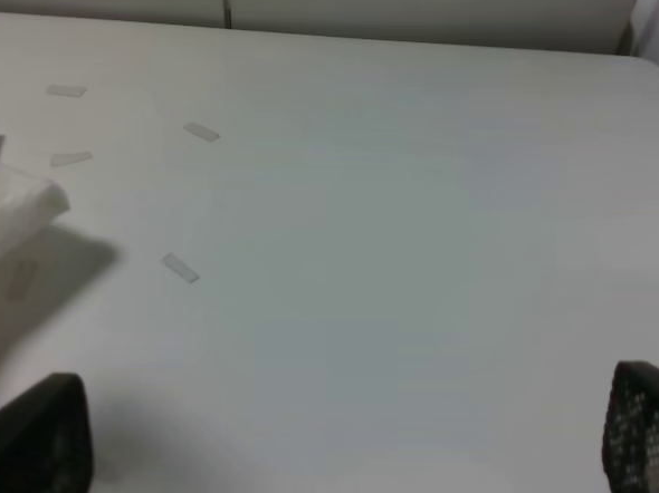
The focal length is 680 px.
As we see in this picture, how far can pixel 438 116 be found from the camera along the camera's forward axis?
1.948 feet

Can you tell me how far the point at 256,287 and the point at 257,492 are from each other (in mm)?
137

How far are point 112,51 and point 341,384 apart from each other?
393 millimetres

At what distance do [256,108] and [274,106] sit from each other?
16mm

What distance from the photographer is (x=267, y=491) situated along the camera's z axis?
1.220 feet

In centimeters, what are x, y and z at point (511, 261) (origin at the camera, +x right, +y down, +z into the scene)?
(13.0, 1.1, 48.9)

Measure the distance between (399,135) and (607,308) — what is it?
0.708 feet

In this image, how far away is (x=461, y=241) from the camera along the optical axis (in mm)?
498

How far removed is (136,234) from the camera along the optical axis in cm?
48.2

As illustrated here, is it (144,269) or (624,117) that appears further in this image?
(624,117)

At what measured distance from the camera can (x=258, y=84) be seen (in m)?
0.607

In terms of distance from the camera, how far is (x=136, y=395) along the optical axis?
1.324 ft

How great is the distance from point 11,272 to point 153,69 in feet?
0.791

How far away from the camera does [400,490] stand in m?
0.376

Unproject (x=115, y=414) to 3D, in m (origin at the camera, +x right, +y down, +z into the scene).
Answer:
(-0.123, 0.097, 0.395)

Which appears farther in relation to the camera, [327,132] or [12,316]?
[327,132]

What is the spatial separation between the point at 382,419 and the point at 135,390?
5.78 inches

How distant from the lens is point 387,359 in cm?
42.8

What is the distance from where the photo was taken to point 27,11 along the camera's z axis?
2.197 feet

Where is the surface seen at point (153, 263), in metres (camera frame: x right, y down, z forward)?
(-0.120, 0.012, 0.466)

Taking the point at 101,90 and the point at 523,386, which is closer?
the point at 523,386
